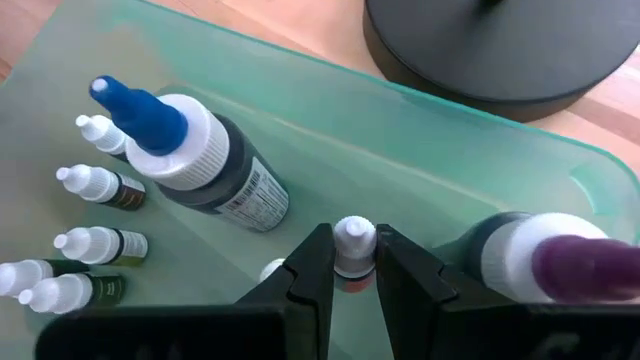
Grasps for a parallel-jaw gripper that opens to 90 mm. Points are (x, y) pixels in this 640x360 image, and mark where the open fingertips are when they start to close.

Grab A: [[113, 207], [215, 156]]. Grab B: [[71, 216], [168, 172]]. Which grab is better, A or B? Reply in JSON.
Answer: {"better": "B", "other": "blocked"}

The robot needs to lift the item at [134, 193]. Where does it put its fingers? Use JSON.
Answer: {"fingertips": [[67, 213], [171, 170]]}

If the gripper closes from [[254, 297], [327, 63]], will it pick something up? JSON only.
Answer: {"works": false, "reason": "misses"}

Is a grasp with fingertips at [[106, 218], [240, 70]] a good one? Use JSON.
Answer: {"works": true}

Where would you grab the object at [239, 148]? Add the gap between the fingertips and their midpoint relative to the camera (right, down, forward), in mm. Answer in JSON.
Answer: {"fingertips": [[137, 261], [229, 47]], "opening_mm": 71, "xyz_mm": [-42, -11, 98]}

